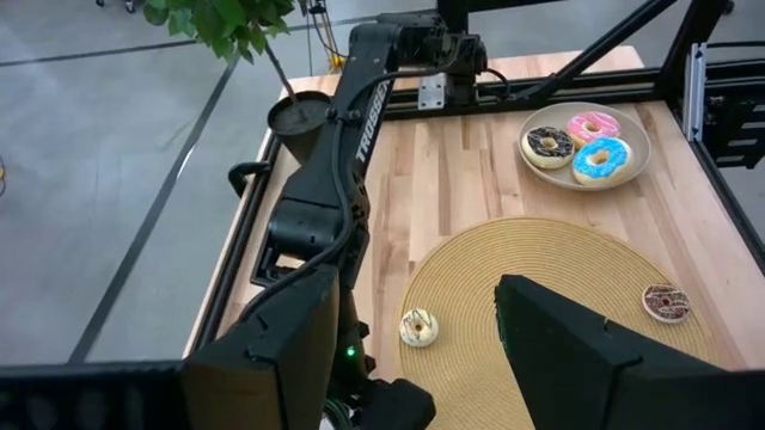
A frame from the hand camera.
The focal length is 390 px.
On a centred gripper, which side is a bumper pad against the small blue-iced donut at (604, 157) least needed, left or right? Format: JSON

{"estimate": "left"}

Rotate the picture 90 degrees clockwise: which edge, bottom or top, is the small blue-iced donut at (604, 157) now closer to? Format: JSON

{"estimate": "bottom"}

